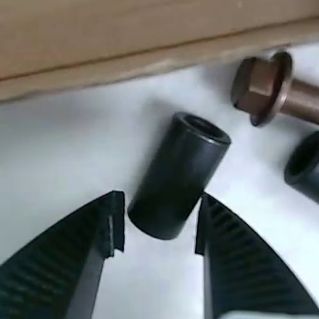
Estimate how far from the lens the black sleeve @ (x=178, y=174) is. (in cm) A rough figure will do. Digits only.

12

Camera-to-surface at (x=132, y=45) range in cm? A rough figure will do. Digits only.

12

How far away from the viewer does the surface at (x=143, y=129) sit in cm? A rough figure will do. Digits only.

13

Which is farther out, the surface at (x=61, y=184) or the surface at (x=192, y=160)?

surface at (x=61, y=184)

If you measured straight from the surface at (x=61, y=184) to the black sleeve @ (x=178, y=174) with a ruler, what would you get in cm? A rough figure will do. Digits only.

4

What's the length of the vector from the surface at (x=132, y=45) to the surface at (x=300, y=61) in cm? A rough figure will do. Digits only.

5

